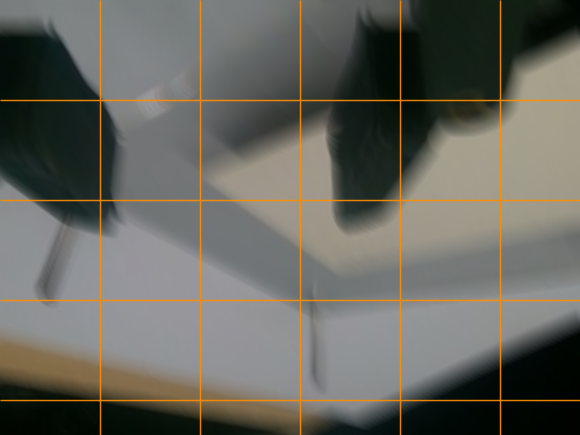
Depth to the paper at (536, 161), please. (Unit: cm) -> 19.4
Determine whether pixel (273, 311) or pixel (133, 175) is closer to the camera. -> pixel (133, 175)
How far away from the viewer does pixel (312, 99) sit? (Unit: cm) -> 22.4
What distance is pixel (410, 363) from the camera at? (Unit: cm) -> 52.9
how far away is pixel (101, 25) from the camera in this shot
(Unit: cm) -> 17.5
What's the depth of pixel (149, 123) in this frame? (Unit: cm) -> 21.2
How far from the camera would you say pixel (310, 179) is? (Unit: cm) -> 21.6
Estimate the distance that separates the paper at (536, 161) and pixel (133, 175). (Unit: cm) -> 19.6
